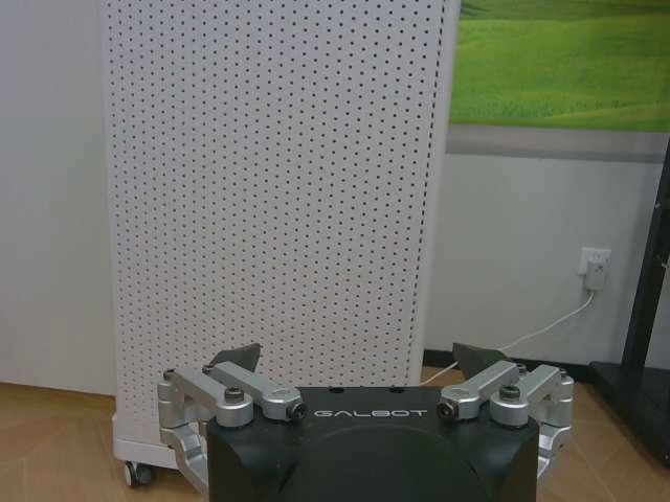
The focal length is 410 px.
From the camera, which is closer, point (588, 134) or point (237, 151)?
point (237, 151)

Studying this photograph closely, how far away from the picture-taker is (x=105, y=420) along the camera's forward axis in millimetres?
974

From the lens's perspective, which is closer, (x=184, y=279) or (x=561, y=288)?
(x=184, y=279)

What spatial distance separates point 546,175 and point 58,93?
1241 mm

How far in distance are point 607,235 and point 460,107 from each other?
1.912ft

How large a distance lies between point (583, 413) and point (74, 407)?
1340 millimetres

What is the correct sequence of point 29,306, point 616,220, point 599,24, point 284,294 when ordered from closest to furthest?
point 284,294
point 29,306
point 599,24
point 616,220

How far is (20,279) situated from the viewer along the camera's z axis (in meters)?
0.92

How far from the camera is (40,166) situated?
0.86 m

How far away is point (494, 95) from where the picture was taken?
3.861 feet

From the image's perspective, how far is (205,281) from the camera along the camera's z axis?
676 mm

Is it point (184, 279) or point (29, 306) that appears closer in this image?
point (184, 279)

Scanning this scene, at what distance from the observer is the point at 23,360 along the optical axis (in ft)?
3.15

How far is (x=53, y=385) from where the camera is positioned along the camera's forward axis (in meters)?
0.96

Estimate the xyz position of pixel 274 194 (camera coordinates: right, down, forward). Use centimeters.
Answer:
(-9.4, -9.8, 63.1)

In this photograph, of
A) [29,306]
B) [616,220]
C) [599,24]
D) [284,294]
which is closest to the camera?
[284,294]

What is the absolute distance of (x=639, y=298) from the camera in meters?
1.15

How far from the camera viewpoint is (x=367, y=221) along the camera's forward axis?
0.62 metres

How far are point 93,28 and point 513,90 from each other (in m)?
1.04

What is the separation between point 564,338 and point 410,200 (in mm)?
982

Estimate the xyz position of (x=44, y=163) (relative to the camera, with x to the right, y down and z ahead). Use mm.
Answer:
(-610, -198, 854)

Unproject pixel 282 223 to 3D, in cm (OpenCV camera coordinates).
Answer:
(-8.4, -5.4, 63.8)

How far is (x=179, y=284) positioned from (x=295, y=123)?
1.063ft
